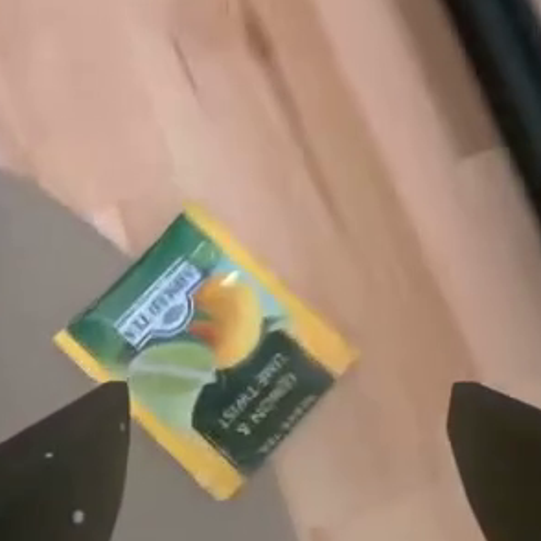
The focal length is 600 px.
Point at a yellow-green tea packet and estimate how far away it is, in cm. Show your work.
Location: (197, 330)
Endpoints: (127, 270), (290, 429)
Apparent span = sqrt((290 - 127)^2 + (429 - 270)^2) = 228 px
Real span: about 7.5 cm
Distance from the camera = focal length * real span / apparent span = 600 * 7.5 / 228 = 19.7 cm
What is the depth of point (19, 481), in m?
0.07
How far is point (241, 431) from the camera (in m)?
0.19
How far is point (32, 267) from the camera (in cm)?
20.3
